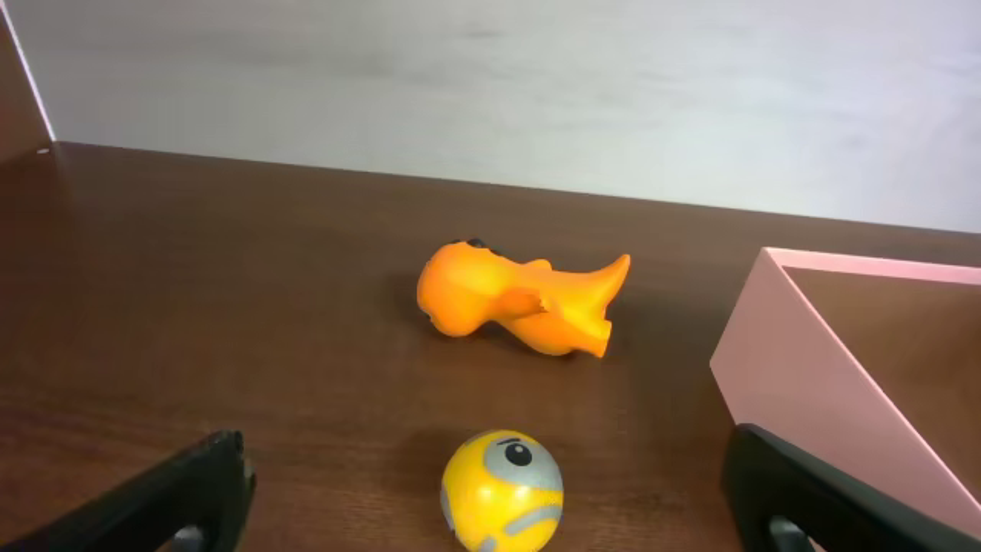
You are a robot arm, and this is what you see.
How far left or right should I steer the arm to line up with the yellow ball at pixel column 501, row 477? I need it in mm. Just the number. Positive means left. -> -5
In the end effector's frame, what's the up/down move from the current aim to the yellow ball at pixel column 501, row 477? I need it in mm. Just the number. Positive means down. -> 104
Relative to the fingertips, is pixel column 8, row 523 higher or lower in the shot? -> lower
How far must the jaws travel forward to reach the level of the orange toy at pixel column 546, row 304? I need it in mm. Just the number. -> 210
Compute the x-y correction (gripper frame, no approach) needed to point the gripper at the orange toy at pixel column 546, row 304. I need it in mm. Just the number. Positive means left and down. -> -34, 85
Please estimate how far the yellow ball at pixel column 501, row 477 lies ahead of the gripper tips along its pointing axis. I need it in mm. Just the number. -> 88
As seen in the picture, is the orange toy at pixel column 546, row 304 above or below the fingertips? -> above
